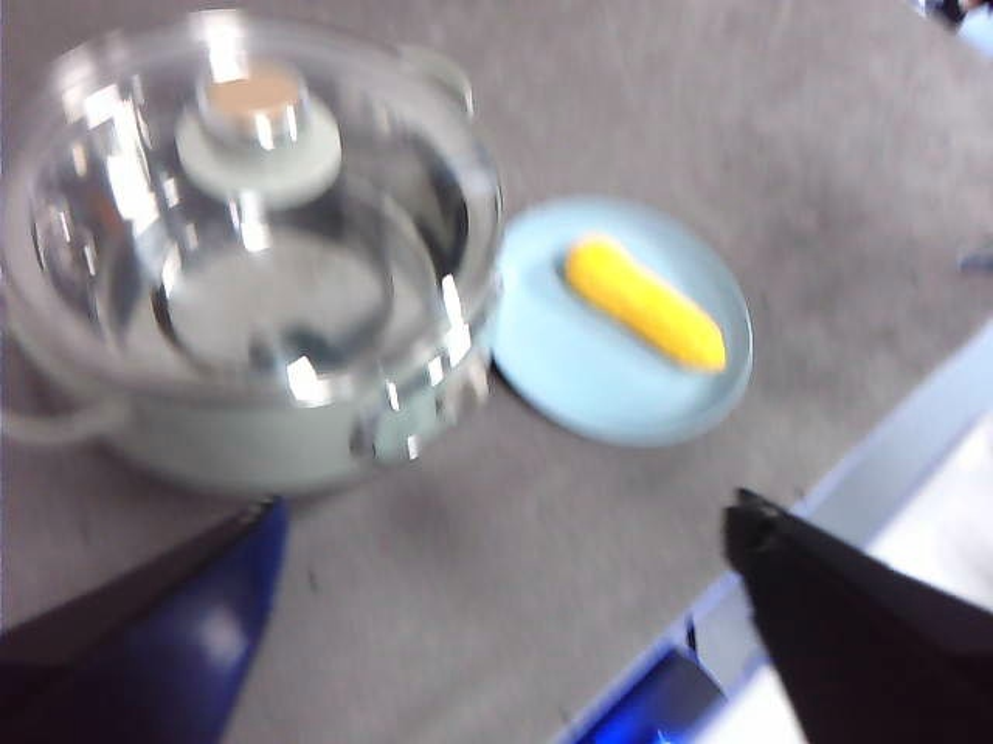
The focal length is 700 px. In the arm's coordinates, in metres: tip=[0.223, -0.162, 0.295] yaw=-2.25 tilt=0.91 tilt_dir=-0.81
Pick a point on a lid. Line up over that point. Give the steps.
Lid: at (256, 256)
Going straight down, the gripper lands at: (419, 698)
Error right in the image ≈ -0.120 m
Error up in the image ≈ 0.249 m
Image right, in the arm's axes = (cos(yaw), sin(yaw)) = (cos(-2.25), sin(-2.25)) = (-0.628, -0.778)
Image up, in the arm's axes = (-sin(yaw), cos(yaw)) = (0.778, -0.628)
Move = error right * image right + error up * image up = -0.120 * (-0.628, -0.778) + 0.249 * (0.778, -0.628) = (0.269, -0.063) m
Goal = tip + move = (0.223, -0.162) + (0.269, -0.063) = (0.492, -0.225) m
Distance to move = sqrt(0.269^2 + (-0.063)^2) = 0.276 m
Lined up before the move (within 0.02 m)? 0.276 >= 0.02, so no
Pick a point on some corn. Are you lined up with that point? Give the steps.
Corn: at (644, 303)
Going straight down, the gripper lands at: (419, 698)
Error right in the image ≈ 0.135 m
Error up in the image ≈ 0.244 m
Image right, in the arm's axes = (cos(yaw), sin(yaw)) = (cos(-2.25), sin(-2.25)) = (-0.628, -0.778)
Image up, in the arm's axes = (-sin(yaw), cos(yaw)) = (0.778, -0.628)
Move = error right * image right + error up * image up = 0.135 * (-0.628, -0.778) + 0.244 * (0.778, -0.628) = (0.105, -0.258) m
Goal = tip + move = (0.223, -0.162) + (0.105, -0.258) = (0.328, -0.420) m
Distance to move = sqrt(0.105^2 + (-0.258)^2) = 0.279 m
Lined up (within 0.02 m)? 0.279 >= 0.02, so no
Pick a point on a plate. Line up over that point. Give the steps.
Plate: at (543, 357)
Going straight down, the gripper lands at: (419, 698)
Error right in the image ≈ 0.070 m
Error up in the image ≈ 0.211 m
Image right, in the arm's axes = (cos(yaw), sin(yaw)) = (cos(-2.25), sin(-2.25)) = (-0.628, -0.778)
Image up, in the arm's axes = (-sin(yaw), cos(yaw)) = (0.778, -0.628)
Move = error right * image right + error up * image up = 0.070 * (-0.628, -0.778) + 0.211 * (0.778, -0.628) = (0.120, -0.187) m
Goal = tip + move = (0.223, -0.162) + (0.120, -0.187) = (0.343, -0.349) m
Distance to move = sqrt(0.120^2 + (-0.187)^2) = 0.222 m
Lined up before the move (within 0.02 m)? 0.222 >= 0.02, so no
